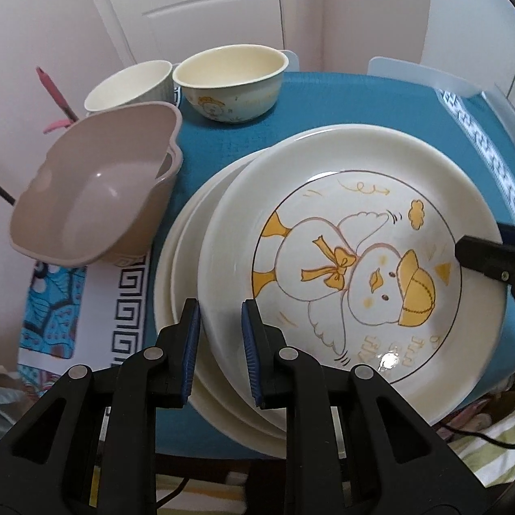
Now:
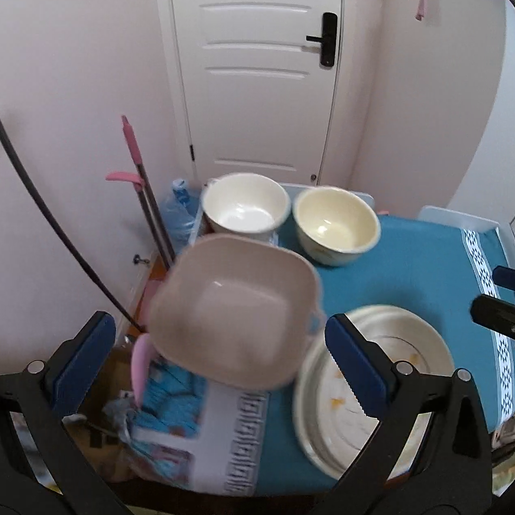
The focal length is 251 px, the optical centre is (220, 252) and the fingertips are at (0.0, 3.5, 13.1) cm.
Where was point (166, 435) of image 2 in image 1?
[49, 357]
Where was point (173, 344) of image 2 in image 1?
[40, 241]
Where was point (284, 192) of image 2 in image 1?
[166, 62]
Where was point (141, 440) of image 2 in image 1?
[27, 364]
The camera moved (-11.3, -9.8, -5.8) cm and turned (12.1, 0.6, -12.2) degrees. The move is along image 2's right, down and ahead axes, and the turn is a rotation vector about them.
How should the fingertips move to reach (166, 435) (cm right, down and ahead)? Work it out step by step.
Match in image 1: (49, 357)
Lens distortion: too large to triangulate
Estimated depth ~ 20.2 cm
Right of the camera ~ -5.6 cm
Down from the camera ~ 18.6 cm
From the fingertips = (right, down, depth) - fingertips = (-5.6, 18.6, 20.2) - (0.0, 3.5, 13.1) = (-5.6, 15.1, 7.1) cm
Would the fingertips close on that exact spot? no
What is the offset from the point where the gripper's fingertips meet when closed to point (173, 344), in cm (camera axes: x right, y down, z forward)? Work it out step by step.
Match in image 1: (40, 241)
Lens distortion: too large to triangulate
Estimated depth ~ 24.0 cm
Right of the camera ~ -4.8 cm
Down from the camera ~ 9.3 cm
From the fingertips = (right, down, depth) - fingertips = (-4.8, 9.3, 24.0) - (0.0, 3.5, 13.1) = (-4.8, 5.8, 10.9) cm
Would the fingertips close on that exact spot? no
